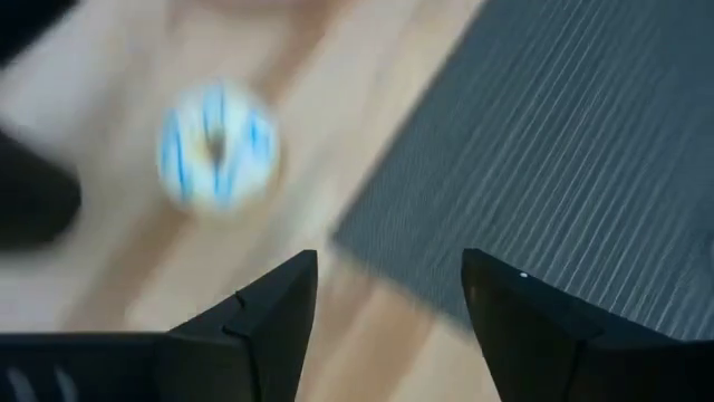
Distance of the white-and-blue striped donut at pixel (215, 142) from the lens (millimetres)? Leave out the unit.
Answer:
240
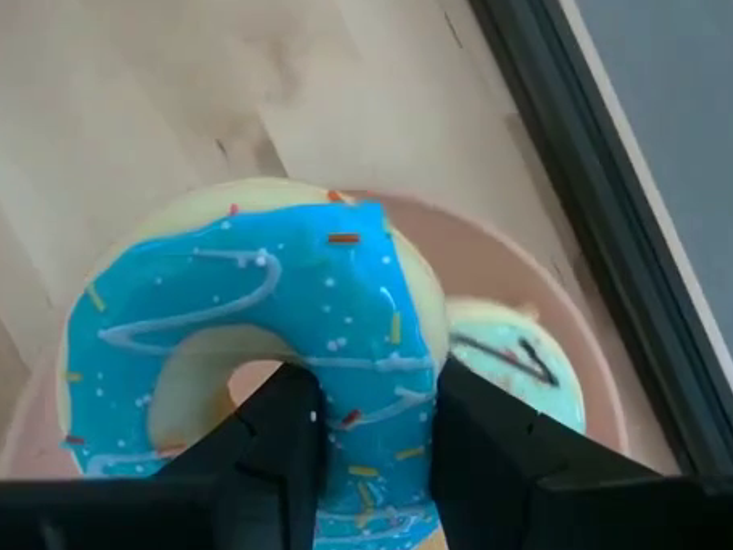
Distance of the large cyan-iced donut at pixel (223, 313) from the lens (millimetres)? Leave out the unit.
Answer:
77
